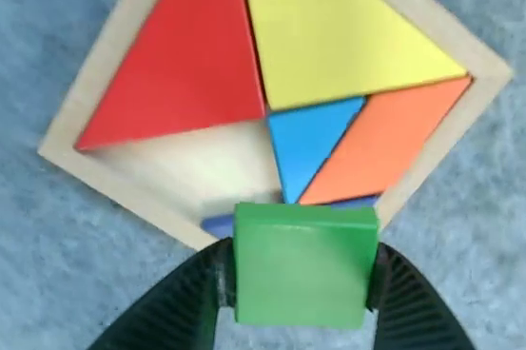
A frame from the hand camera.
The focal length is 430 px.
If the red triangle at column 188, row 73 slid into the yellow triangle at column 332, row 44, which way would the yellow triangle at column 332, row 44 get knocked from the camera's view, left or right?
right
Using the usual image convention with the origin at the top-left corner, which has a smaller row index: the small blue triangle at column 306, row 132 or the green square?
the small blue triangle
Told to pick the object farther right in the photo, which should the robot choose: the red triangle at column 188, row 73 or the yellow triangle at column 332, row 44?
the yellow triangle
